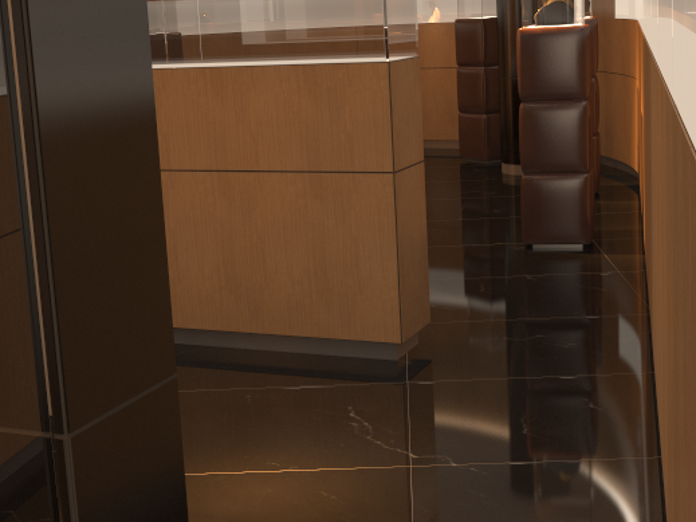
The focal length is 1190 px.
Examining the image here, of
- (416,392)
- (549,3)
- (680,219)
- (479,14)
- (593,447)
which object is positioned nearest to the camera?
(680,219)

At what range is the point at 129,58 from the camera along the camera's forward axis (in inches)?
96.0

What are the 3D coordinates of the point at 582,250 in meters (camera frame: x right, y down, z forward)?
(1.59, -0.07, 8.03)

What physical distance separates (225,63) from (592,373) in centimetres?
229

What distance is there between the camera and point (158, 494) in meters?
2.61

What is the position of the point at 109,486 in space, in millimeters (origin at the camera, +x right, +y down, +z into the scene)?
(-485, 457, 2442)

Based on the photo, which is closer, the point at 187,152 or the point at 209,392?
the point at 209,392

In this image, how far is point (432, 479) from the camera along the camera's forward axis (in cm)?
437

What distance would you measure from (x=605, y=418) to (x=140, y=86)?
9.89 ft

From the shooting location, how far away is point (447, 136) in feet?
44.9

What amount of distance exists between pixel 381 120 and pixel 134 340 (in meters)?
3.19

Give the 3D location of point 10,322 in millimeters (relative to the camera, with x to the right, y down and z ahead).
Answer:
(-607, 110, 2145)

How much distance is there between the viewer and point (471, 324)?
21.0 feet

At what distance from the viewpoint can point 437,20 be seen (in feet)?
44.1

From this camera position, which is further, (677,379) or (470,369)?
(470,369)

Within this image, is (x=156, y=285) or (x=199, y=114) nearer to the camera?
(x=156, y=285)

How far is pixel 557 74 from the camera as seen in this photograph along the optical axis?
7.82 meters

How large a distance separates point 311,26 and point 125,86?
3.24 meters

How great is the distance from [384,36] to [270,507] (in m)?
2.30

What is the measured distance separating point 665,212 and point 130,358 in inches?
67.0

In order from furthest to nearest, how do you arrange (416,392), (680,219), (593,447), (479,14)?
(479,14), (416,392), (593,447), (680,219)

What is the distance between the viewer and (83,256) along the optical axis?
7.63 feet

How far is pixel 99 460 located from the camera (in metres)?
2.41
